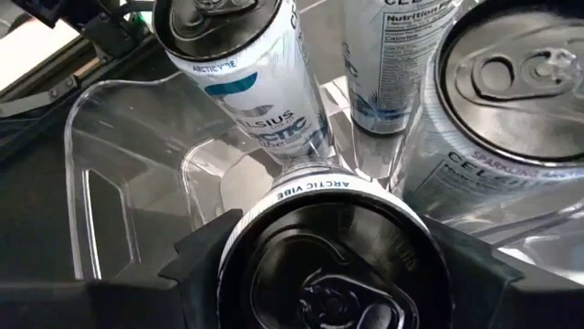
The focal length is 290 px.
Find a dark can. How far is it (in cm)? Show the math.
Position in the image: (333, 260)
Edge pixels: (225, 246), (436, 246)
Apparent size = 436 − 225 = 211 px
Actual size ≈ 5.4 cm
Depth = focal length × actual size / apparent size = 290 × 5.4 / 211 = 7.4 cm
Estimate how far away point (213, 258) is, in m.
0.07
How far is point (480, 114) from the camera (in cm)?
8.1
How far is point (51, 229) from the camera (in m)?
0.31
